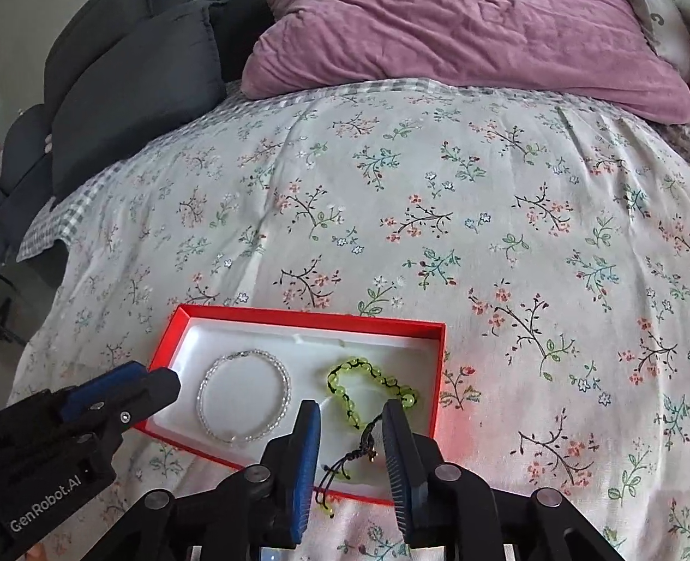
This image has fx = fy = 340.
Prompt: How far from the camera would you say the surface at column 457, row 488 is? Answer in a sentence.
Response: The photo places the surface at column 457, row 488 at a depth of 0.065 metres.

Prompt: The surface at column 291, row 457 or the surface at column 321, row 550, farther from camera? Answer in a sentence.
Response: Of the surface at column 291, row 457 and the surface at column 321, row 550, the more distant from the viewpoint is the surface at column 321, row 550.

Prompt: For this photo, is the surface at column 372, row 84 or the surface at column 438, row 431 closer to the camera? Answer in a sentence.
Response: Depth-wise, of the surface at column 372, row 84 and the surface at column 438, row 431, the nearer is the surface at column 438, row 431.

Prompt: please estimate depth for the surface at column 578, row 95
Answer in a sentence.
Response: From the lens, the surface at column 578, row 95 is about 0.371 metres away.

